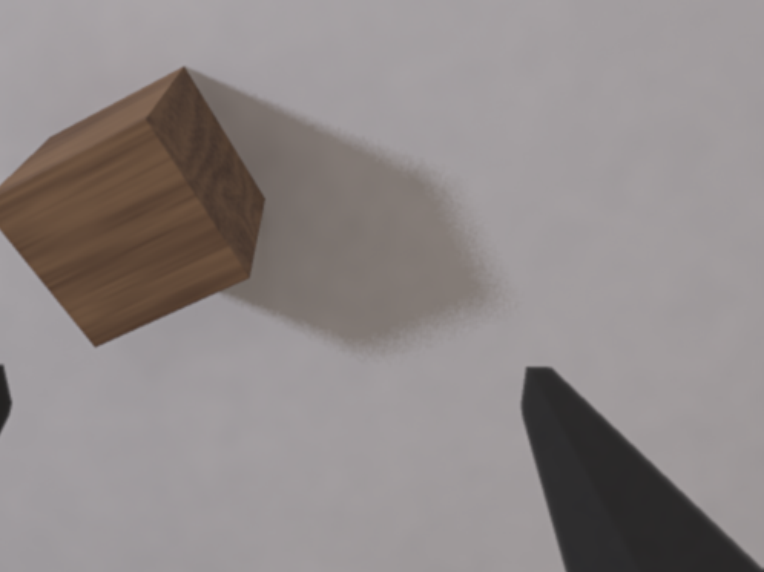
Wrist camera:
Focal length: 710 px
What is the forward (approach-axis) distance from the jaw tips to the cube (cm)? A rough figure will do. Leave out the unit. 11
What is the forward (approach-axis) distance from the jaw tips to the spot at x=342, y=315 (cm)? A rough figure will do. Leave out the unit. 17
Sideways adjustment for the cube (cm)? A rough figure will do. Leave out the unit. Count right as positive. -5
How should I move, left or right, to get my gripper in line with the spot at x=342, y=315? right
